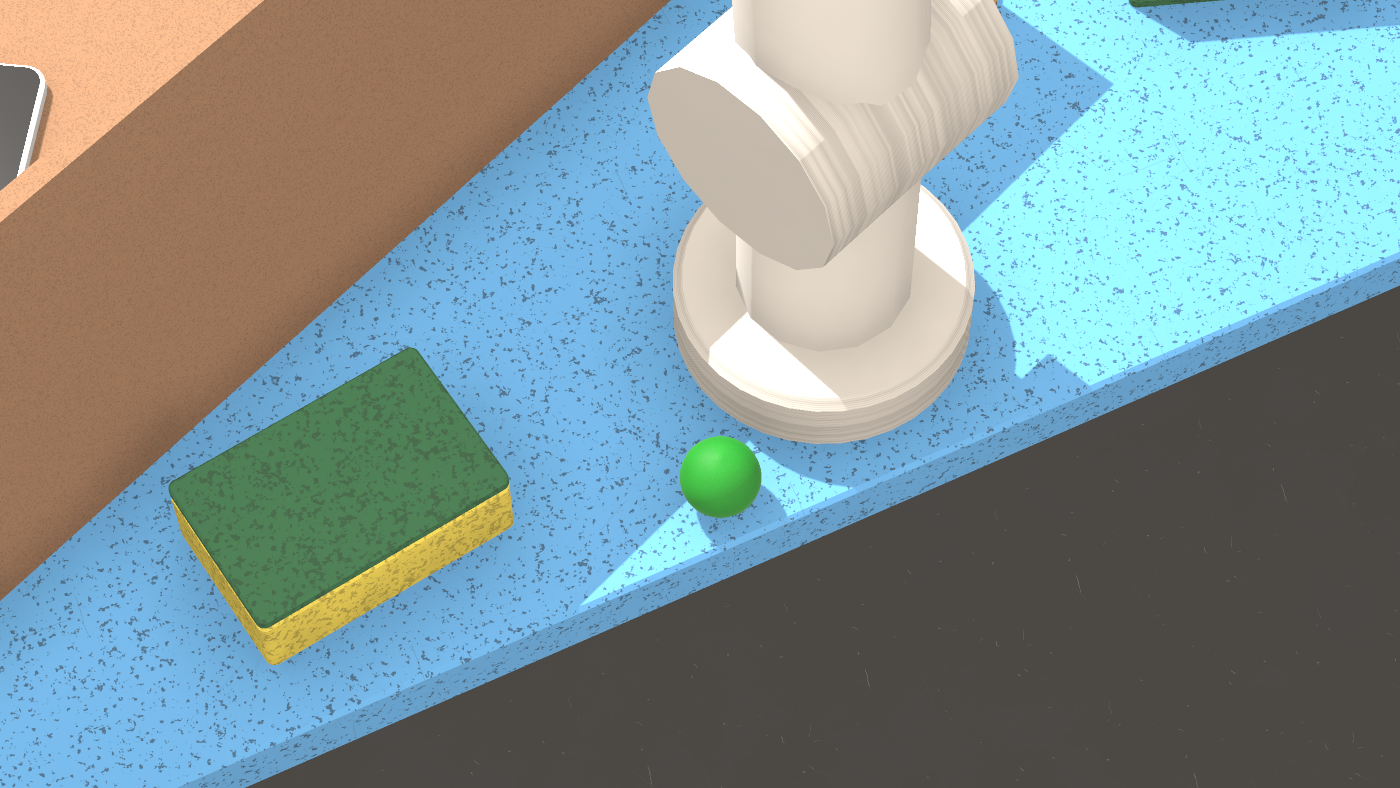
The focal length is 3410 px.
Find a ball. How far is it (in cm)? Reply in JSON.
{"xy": [720, 477], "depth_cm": 135.6}
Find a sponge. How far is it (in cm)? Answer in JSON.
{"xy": [342, 505], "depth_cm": 134.0}
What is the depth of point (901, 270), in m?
1.356
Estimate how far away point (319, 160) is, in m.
1.347
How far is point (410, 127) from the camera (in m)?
1.390
